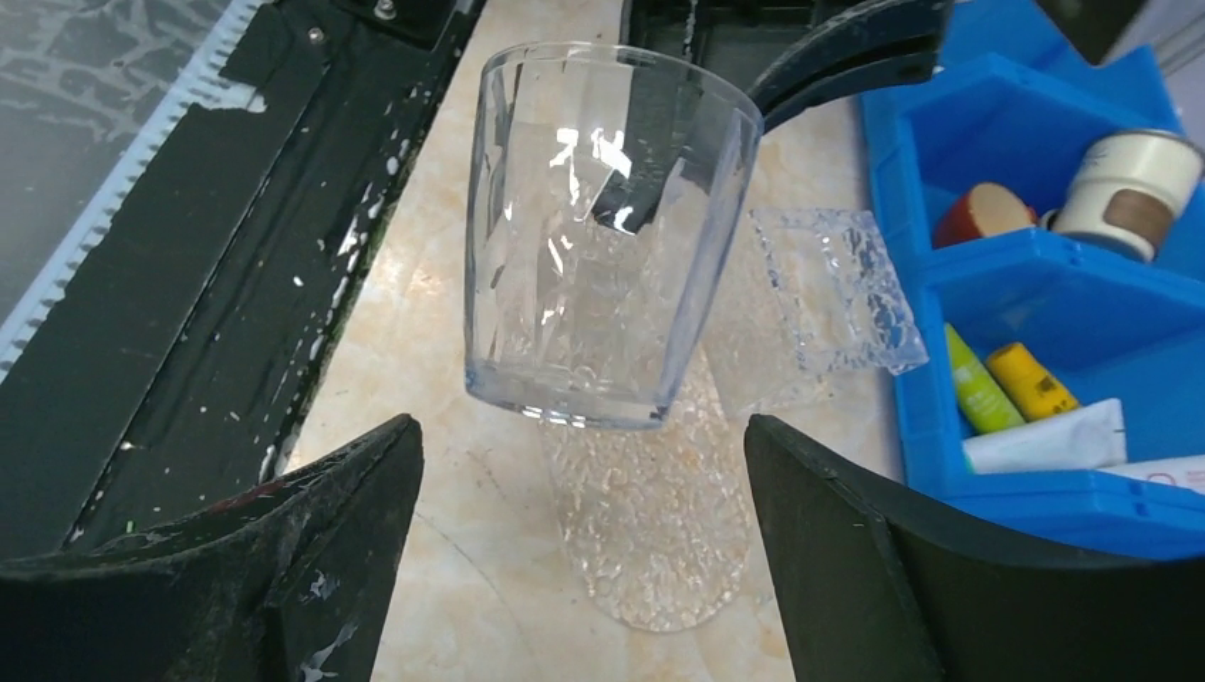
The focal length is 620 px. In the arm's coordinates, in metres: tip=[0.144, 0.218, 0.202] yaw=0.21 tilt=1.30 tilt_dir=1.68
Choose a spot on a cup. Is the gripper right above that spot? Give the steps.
Cup: pixel (606, 228)
Going straight down, the gripper lands at: (578, 436)
Error right in the image: about -0.003 m
Error up in the image: about 0.044 m
Image right, in the arm's axes = (cos(yaw), sin(yaw)) = (cos(0.21), sin(0.21)) = (0.978, 0.208)
Image up, in the arm's axes = (-sin(yaw), cos(yaw)) = (-0.208, 0.978)
Move = error right * image right + error up * image up = -0.003 * (0.978, 0.208) + 0.044 * (-0.208, 0.978) = (-0.012, 0.042) m
Target = tip + move = (0.144, 0.218) + (-0.012, 0.042) = (0.132, 0.260) m
Distance to move = sqrt((-0.012)^2 + 0.042^2) = 0.044 m
Lined up (within 0.02 m)? 0.044 >= 0.02, so no
